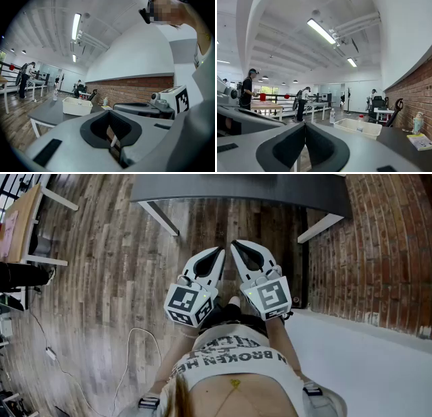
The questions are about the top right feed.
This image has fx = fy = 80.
the box at (357, 128) depth estimate ... 2 feet
nearest pick (the surface at (288, 72), the surface at (311, 26)) ... the surface at (311, 26)
camera-to-surface at (369, 76) distance ... 16 feet
3D distance between the box at (357, 128) and the surface at (288, 72) ... 22 feet
depth to the surface at (259, 69) ... 16 feet
the surface at (338, 51) camera range ... 10 feet
depth order the surface at (285, 55) vs the surface at (270, 36) - farther ... the surface at (285, 55)
